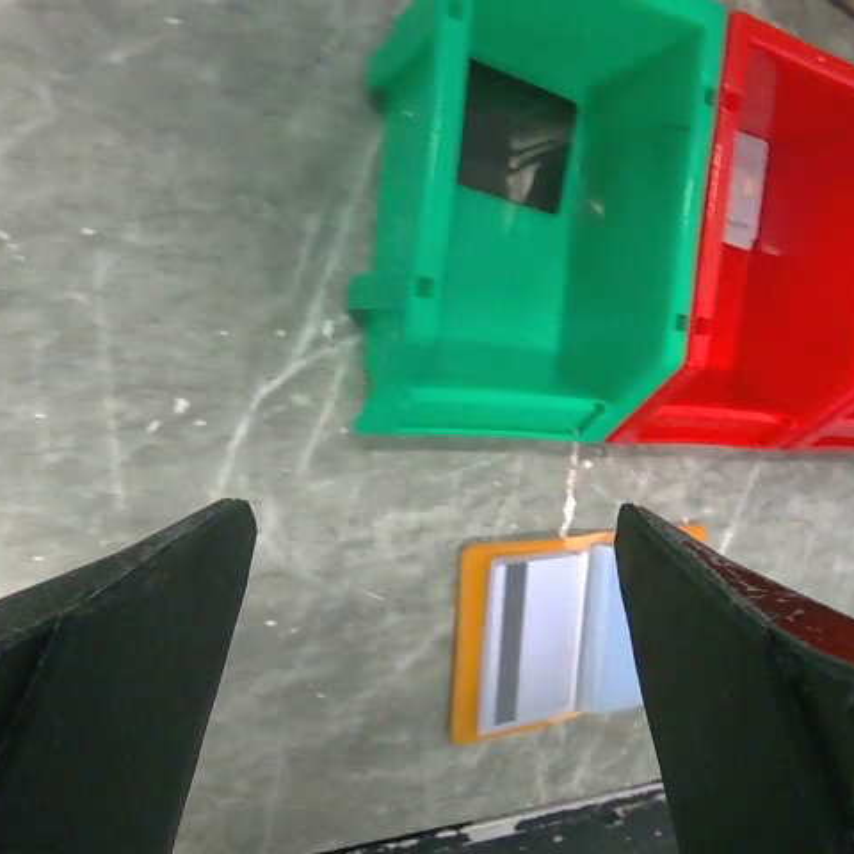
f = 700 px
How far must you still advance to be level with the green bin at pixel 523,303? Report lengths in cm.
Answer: 18.1 cm
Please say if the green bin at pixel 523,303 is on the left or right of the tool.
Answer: right
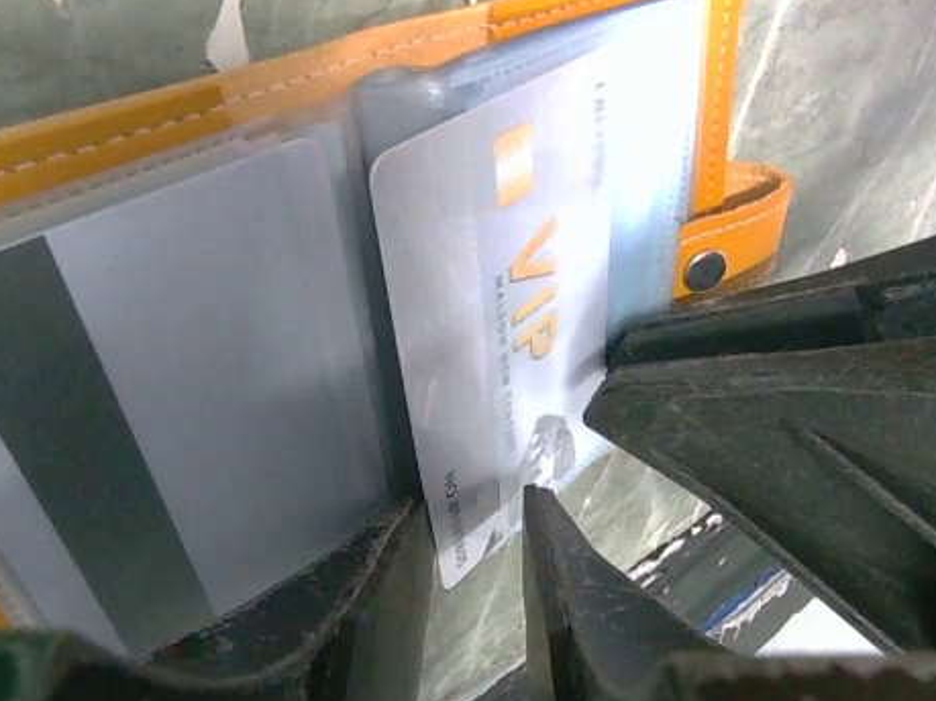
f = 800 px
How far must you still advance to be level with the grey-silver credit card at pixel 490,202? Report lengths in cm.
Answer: 1.7 cm
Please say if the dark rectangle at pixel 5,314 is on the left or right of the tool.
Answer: left
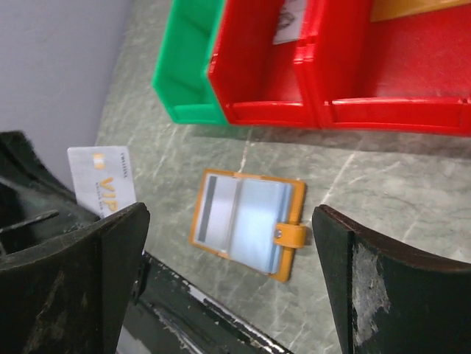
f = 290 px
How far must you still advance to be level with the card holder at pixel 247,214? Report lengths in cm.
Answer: 9.2 cm
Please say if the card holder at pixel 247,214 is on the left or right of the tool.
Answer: right
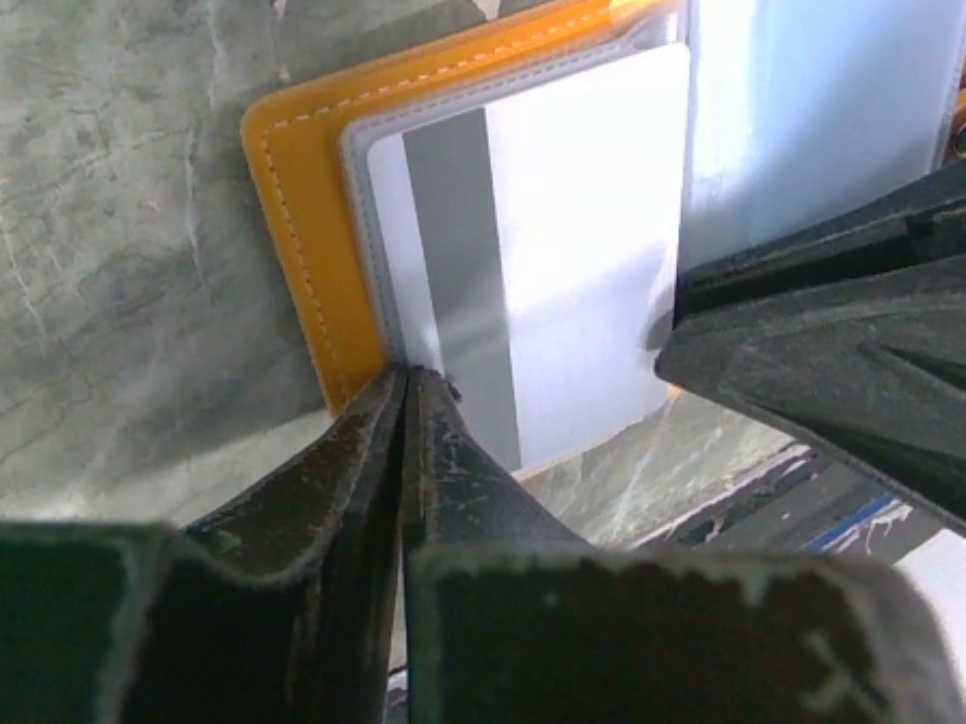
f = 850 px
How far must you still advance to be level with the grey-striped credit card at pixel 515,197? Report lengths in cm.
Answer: 1.6 cm
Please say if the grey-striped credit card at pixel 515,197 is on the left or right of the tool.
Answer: right
